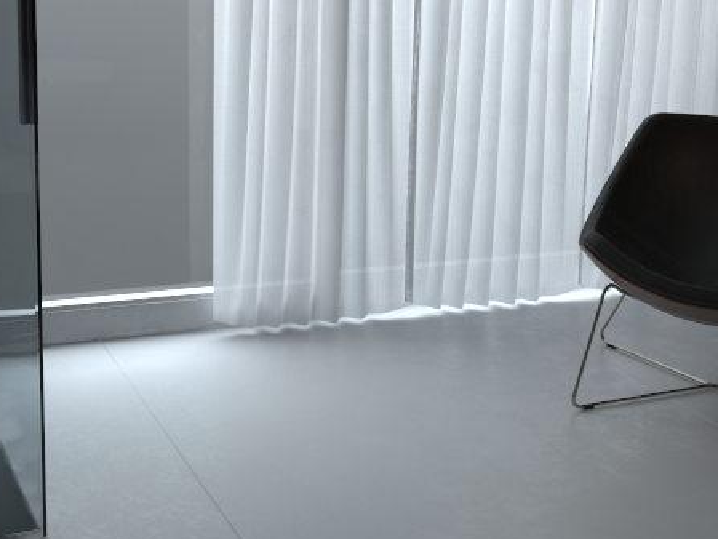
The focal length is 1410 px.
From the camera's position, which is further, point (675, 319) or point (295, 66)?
point (675, 319)

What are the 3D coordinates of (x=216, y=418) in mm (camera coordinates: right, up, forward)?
(-346, -363, 3529)

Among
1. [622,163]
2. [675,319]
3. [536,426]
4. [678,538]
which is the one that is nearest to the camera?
[678,538]

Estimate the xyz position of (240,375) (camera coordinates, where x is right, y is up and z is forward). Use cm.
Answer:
(-31, -28, 383)

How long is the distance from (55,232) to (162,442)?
904mm

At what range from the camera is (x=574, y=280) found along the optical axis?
15.0ft

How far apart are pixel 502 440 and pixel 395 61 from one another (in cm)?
129

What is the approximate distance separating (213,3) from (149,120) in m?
0.38

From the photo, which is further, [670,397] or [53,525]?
[670,397]

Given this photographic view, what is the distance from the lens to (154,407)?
11.8 ft

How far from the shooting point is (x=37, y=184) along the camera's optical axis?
2.70m

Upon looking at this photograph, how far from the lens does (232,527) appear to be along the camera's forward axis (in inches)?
116

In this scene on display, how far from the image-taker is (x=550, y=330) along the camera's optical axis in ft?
14.0

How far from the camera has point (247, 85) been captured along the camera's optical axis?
12.9 feet

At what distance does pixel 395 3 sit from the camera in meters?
4.11

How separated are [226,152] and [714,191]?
4.56 ft

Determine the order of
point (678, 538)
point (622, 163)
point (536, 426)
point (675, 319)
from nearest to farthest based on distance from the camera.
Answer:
point (678, 538) < point (536, 426) < point (622, 163) < point (675, 319)

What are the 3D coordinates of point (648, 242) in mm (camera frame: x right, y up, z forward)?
(791, 74, 3820)

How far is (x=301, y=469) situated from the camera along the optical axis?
10.6ft

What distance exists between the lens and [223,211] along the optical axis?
13.3ft

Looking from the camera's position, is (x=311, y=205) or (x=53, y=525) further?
(x=311, y=205)

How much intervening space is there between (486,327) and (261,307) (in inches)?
26.8

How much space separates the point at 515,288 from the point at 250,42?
46.7 inches
